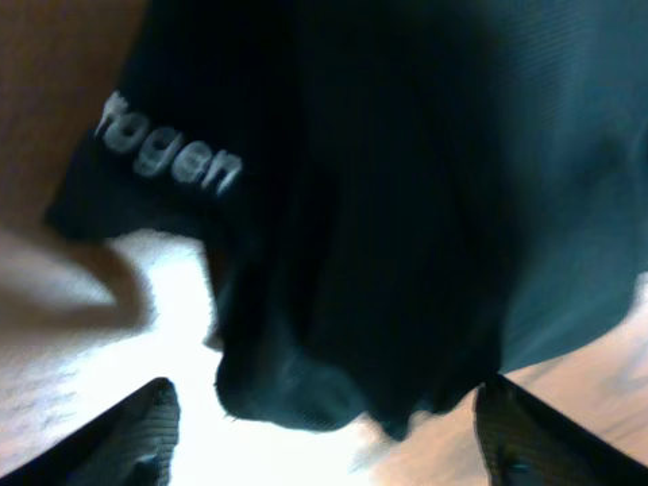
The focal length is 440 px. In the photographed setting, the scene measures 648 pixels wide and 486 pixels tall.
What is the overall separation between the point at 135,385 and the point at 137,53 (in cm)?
7.9

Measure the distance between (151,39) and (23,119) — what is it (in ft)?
0.10

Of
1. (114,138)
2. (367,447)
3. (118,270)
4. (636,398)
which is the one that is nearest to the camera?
(114,138)

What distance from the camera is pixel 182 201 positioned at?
9.0 cm

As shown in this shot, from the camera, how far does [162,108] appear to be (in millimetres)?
83

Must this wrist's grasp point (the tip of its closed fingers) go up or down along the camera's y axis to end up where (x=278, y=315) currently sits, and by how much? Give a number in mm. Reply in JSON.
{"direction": "up", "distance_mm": 18}

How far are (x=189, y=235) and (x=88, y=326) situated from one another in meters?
0.03

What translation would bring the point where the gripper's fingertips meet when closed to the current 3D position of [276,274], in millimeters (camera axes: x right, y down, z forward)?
(-10, -27, 1)

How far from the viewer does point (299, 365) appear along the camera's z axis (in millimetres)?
93

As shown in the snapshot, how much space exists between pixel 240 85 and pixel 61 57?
0.03 metres

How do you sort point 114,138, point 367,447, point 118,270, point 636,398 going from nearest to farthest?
point 114,138, point 118,270, point 367,447, point 636,398

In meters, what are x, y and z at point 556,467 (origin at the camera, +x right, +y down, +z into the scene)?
(0.037, 0.035, 0.068)

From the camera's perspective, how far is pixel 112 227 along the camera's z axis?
0.09 metres

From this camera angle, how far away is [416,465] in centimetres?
17.2

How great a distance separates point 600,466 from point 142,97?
0.09m

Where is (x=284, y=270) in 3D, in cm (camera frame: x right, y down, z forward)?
(-0.8, 0.6, 9.4)

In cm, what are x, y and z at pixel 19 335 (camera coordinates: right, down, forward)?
(-6.7, 2.0, 9.7)

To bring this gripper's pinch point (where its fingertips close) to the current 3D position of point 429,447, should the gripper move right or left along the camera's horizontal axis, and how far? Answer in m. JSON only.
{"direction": "right", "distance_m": 0.042}

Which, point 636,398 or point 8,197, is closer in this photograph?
point 8,197

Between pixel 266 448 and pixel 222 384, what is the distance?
0.04 metres

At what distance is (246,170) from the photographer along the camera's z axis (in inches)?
3.63

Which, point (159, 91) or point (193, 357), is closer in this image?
point (159, 91)

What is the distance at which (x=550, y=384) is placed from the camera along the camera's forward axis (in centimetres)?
19.3

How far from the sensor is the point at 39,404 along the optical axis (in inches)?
4.07

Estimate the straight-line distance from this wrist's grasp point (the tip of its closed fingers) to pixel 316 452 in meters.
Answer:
0.06

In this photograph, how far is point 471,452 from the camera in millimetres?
185
